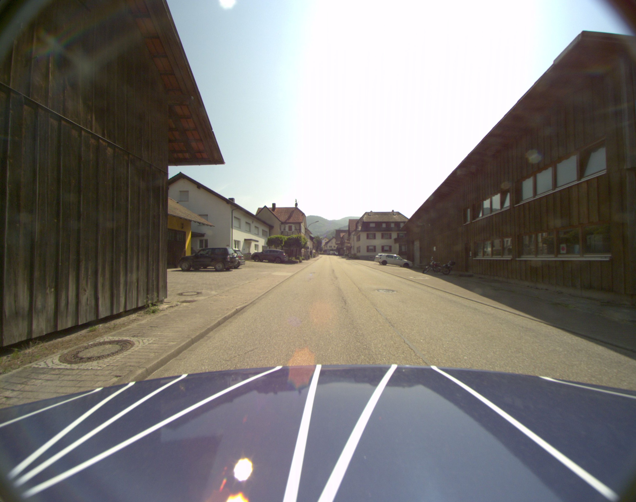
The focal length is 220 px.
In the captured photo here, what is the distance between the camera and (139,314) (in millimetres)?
5411

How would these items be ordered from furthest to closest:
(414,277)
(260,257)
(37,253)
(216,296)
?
(260,257) > (414,277) > (216,296) > (37,253)

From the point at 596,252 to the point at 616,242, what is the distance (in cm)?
135

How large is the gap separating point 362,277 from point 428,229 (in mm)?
16004

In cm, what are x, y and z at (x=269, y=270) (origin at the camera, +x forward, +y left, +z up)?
(1961, 435, -150)

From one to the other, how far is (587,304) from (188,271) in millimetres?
20498

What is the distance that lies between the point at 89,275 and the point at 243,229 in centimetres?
2661

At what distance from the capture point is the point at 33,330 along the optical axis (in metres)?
3.25

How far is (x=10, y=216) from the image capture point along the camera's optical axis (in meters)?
3.03

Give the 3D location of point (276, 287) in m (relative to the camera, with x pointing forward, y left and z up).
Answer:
(10.63, 2.04, -1.64)

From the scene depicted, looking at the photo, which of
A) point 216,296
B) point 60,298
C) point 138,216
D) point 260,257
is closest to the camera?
point 60,298

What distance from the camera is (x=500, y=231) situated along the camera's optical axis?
1138cm

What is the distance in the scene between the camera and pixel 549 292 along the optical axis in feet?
27.6

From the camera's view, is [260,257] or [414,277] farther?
[260,257]

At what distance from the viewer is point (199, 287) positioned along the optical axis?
10.1m

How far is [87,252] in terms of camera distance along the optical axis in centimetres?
400

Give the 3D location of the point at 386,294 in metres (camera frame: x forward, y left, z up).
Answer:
(8.77, -2.65, -1.61)

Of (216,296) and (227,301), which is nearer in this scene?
(227,301)

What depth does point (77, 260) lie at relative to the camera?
12.6ft

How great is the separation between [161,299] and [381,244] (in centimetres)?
5045

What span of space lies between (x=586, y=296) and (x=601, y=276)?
93 centimetres

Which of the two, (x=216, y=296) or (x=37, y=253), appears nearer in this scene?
(x=37, y=253)

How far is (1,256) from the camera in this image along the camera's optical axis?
292 centimetres
